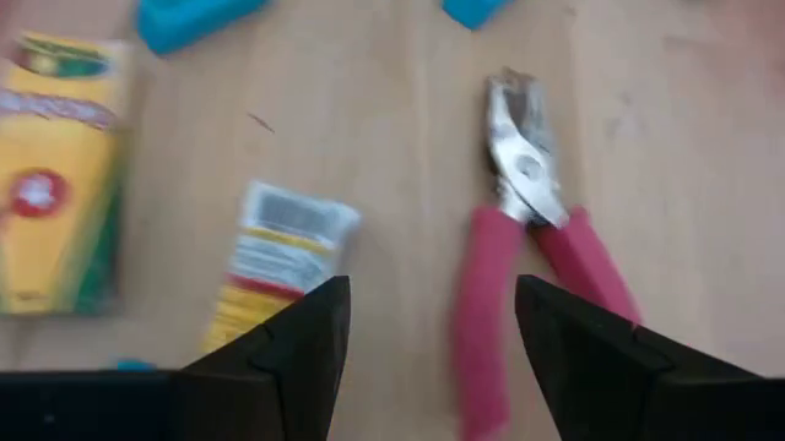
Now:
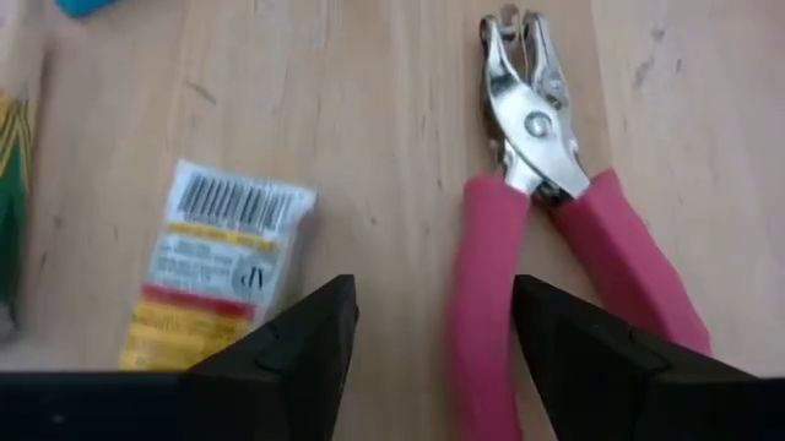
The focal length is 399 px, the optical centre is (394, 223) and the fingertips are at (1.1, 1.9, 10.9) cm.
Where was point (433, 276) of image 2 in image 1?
[443, 283]
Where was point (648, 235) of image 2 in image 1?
[605, 257]
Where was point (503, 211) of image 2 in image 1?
[500, 233]
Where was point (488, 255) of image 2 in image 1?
[485, 267]
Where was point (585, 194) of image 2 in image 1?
[560, 222]
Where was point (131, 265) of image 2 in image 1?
[214, 258]
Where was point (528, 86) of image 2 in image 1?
[521, 134]
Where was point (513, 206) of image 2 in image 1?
[508, 230]
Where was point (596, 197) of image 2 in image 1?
[569, 225]
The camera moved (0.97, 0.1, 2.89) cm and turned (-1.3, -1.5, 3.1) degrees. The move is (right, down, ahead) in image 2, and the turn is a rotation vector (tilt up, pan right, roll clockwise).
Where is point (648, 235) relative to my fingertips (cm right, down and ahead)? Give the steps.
Same point in image 1: (605, 257)
Lens distortion: small
Without the rotation = (605, 257) rotated by (1.3, 1.5, -3.1) degrees = (620, 236)
Shift in x = 620 - 648 = -28 px
Pixels from centre = 620 - 394 = 226 px
Depth = (focal length · move right - pixels from centre · move ahead) / shift = (399 · 0.97 - 226 · 2.89) / (-28) = (387.03 - 653.14) / (-28) = -266.11 / (-28) = 9.5 cm
Right of the camera = (x - centre x) · depth / focal length = (648 - 394) · 9.5 / 399 = 6.0 cm
Down from the camera = (y - centre y) · depth / focal length = (235 - 223) · 9.5 / 399 = 0.3 cm
Offset = (right, down, depth) - fingertips = (6.0, 0.3, 9.5) - (1.1, 1.9, 10.9) = (4.9, -1.6, -1.4) cm
Is that point where the fingertips would close? no
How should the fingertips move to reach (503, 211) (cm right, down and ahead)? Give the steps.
Same point in image 1: (500, 233)
Lens distortion: small
Without the rotation = (500, 233) rotated by (1.3, 1.5, -3.1) degrees = (511, 218)
Shift in x = 511 - 503 = 8 px, too small to triangulate
Depth by eye ≈ 9.8 cm
Right of the camera = (x - centre x) · depth / focal length = (503 - 394) · 9.8 / 399 = 2.7 cm
Down from the camera = (y - centre y) · depth / focal length = (211 - 223) · 9.8 / 399 = -0.3 cm
Offset = (right, down, depth) - fingertips = (2.7, -0.3, 9.8) - (1.1, 1.9, 10.9) = (1.6, -2.2, -1.1) cm
Is that point where the fingertips would close? no
